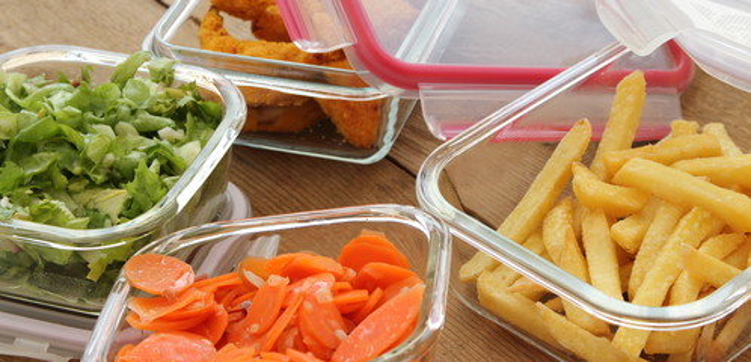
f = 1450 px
[INFO] distance camera to the fried chicken piece located at (353, 113): 695 millimetres.
[INFO] depth reading for the spot at pixel (41, 195): 601 millimetres.
[INFO] which nearer the spot at pixel (288, 77) vs the orange carrot slice located at (165, 323): The orange carrot slice located at (165, 323).
[INFO] the french fry located at (537, 196) camera distance: 605 millimetres.
[INFO] range to the spot at pixel (86, 100): 639 millimetres.
[INFO] the spot at pixel (382, 214) distance to camera: 589 millimetres.
